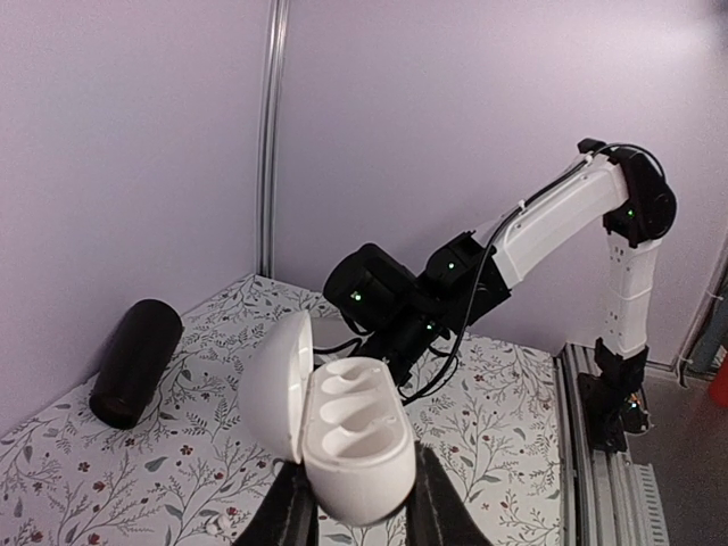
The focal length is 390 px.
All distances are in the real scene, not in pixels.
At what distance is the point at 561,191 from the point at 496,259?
0.104 meters

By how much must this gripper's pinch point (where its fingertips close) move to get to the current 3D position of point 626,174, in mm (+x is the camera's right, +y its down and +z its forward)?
(276, -149, 237)

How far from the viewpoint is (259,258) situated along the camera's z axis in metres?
0.939

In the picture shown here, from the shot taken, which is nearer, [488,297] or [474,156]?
[488,297]

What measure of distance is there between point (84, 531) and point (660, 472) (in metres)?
0.772

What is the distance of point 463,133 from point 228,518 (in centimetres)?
71.8

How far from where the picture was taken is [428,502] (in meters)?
0.066

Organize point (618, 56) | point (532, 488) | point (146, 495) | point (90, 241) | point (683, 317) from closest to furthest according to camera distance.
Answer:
1. point (146, 495)
2. point (532, 488)
3. point (90, 241)
4. point (618, 56)
5. point (683, 317)

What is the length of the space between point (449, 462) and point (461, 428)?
72mm

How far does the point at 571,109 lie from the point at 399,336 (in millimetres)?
545

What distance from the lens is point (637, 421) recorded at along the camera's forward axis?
0.518 metres

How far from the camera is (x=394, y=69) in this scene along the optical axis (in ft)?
2.276

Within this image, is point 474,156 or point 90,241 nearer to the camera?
point 90,241

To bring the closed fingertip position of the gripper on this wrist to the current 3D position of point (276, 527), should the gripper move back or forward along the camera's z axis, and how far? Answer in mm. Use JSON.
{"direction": "back", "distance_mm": 34}

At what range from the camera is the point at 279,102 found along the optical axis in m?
0.801

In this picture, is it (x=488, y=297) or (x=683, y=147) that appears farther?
(x=683, y=147)

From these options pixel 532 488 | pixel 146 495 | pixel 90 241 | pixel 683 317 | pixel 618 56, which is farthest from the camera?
pixel 683 317

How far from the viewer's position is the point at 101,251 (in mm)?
495

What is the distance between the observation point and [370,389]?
95 mm

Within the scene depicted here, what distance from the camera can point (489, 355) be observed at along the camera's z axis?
0.701 meters

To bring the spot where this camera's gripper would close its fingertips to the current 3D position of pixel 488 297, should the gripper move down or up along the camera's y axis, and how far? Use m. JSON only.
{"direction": "up", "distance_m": 0.023}

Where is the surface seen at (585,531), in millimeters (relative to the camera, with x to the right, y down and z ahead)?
(277, 324, 345)

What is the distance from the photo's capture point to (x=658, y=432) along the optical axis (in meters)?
0.491

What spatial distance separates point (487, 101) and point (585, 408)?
1.886 feet

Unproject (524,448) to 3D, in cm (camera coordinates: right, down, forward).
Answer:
(23.6, 25.9, 48.2)

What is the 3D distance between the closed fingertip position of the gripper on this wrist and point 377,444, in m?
0.023

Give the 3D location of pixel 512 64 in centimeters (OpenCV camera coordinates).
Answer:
(28.0, -37.5, 61.1)
